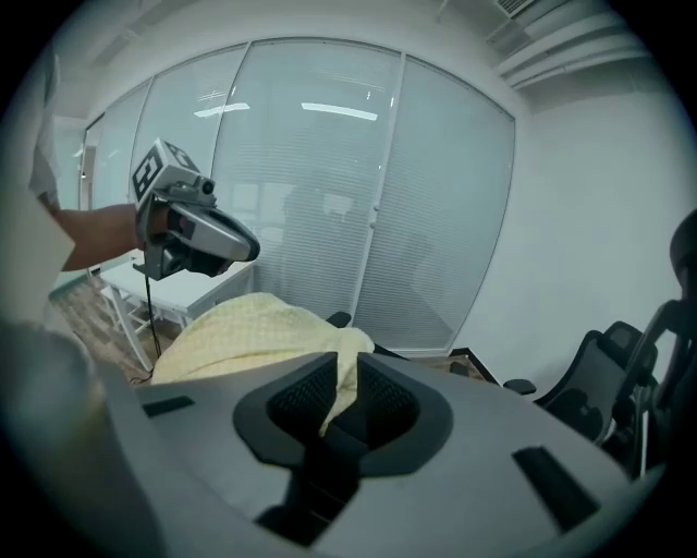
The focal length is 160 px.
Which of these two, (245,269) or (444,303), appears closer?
(245,269)

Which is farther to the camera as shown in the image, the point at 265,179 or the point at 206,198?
the point at 265,179

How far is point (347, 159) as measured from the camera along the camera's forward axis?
0.857 m

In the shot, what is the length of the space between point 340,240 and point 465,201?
0.944 meters

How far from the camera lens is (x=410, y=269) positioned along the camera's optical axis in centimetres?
112.2

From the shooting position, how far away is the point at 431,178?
91.1 cm

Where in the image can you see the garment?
(341, 385)

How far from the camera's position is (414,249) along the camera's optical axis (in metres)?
1.073

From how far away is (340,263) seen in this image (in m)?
1.073

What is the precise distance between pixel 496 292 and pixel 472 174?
976 millimetres

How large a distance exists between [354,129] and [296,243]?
79.7cm

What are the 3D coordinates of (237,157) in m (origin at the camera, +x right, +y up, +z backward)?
(-0.697, 0.759, -0.793)

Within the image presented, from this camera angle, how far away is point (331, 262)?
3.499 feet

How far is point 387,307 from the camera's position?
121.7cm

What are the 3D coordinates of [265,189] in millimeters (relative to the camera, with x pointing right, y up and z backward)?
(-509, 543, -884)

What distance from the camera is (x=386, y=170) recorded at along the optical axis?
2.909 ft

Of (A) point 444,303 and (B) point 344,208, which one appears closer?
(B) point 344,208

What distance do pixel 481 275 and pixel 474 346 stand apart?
0.674 meters
